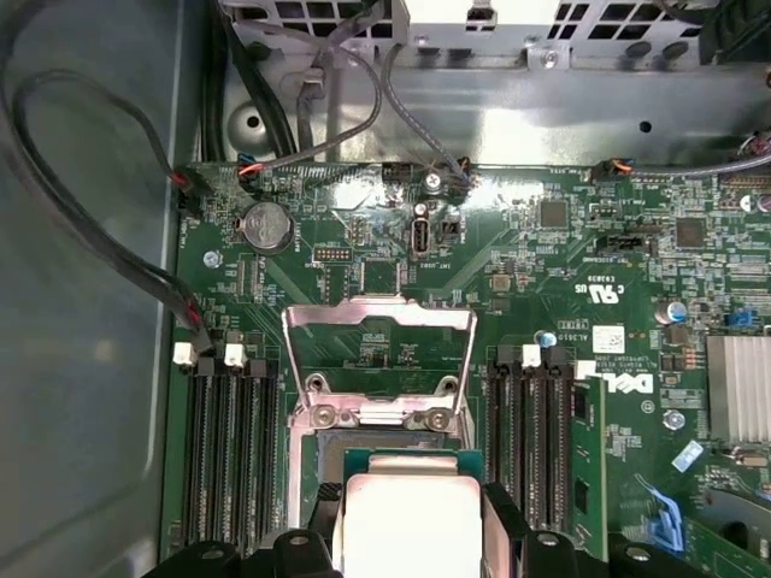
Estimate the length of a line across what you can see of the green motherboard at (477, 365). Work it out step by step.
True span ≈ 20.4 cm
Opposite edges: (215, 356), (710, 374)
Span in pixels = √((710 - 215)² + (374 - 356)²) = 495 px
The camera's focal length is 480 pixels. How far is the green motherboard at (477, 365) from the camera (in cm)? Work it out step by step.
Distance = focal length · true span / span in pixels = 480 · 20.4 / 495 = 19.8 cm
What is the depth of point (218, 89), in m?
0.228
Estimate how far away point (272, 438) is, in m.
0.196
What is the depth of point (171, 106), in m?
0.203
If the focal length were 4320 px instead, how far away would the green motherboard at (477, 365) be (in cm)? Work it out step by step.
Distance = focal length · true span / span in pixels = 4320 · 20.4 / 495 = 178.0 cm
